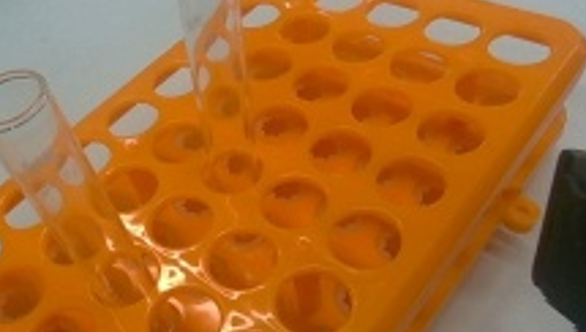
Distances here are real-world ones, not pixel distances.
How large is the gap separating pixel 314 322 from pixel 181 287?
3.5 cm

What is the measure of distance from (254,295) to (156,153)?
0.062m

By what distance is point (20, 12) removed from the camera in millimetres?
342

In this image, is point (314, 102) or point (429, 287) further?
point (314, 102)

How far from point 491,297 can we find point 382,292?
0.068 m

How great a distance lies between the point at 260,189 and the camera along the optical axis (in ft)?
0.556

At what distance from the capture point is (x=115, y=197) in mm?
176

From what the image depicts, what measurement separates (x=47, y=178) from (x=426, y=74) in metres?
0.136

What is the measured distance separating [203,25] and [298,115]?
0.056 m

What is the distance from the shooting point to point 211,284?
15.0cm

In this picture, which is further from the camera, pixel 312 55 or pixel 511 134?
pixel 312 55

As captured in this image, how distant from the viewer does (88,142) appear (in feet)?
0.628

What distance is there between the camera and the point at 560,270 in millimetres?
85

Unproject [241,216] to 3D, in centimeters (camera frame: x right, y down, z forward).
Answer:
(-1.5, 1.4, 16.4)

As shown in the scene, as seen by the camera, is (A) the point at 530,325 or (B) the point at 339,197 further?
(A) the point at 530,325

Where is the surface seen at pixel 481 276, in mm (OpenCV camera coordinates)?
(60, 36, 204)

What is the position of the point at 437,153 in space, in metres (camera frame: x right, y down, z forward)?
(0.039, -0.003, 0.172)

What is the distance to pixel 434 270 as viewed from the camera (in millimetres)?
153

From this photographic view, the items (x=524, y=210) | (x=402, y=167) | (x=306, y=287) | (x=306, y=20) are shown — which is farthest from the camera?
(x=306, y=20)

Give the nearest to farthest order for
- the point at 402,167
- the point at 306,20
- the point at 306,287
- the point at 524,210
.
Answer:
the point at 306,287 < the point at 402,167 < the point at 524,210 < the point at 306,20

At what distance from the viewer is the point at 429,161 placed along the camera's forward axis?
171 mm

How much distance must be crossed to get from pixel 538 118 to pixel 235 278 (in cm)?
9.9

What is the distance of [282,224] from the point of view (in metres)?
0.167
